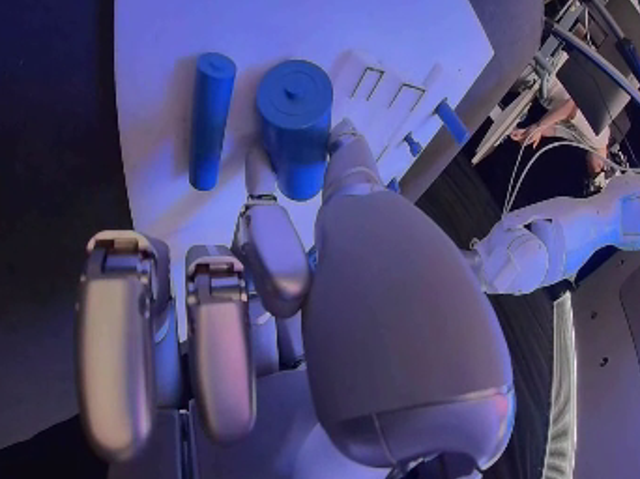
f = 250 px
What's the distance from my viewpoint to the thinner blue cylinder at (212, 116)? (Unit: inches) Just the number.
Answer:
3.3
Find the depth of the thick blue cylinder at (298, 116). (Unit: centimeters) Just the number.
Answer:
9.7
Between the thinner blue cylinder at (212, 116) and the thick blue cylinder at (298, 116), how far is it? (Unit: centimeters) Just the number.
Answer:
3.4
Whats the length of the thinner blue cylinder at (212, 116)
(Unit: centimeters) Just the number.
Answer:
5.0
